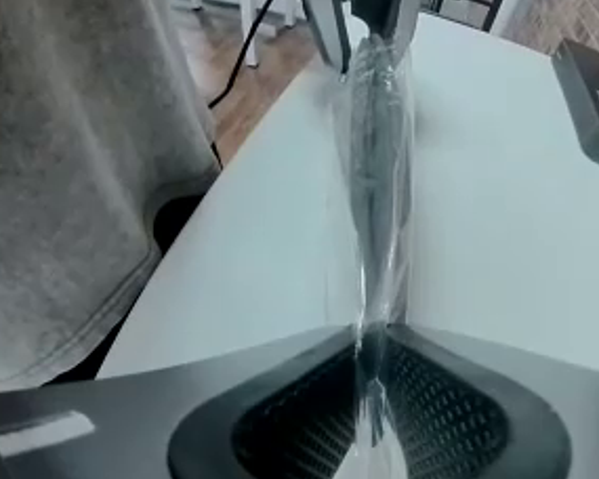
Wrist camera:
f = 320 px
Prompt: At what distance from the camera does the spot at (x=242, y=255) appear (cm)?
Response: 24.3 cm.

Prompt: At what distance from the camera does the spot at (x=488, y=118) appear (cm)?
Response: 29.8 cm.

Prompt: At what distance from the camera does the spot at (x=297, y=171) appear (cm)?
Response: 27.6 cm.

Prompt: At what distance from the camera does the spot at (x=211, y=230) appear (cm)?
Response: 25.4 cm.

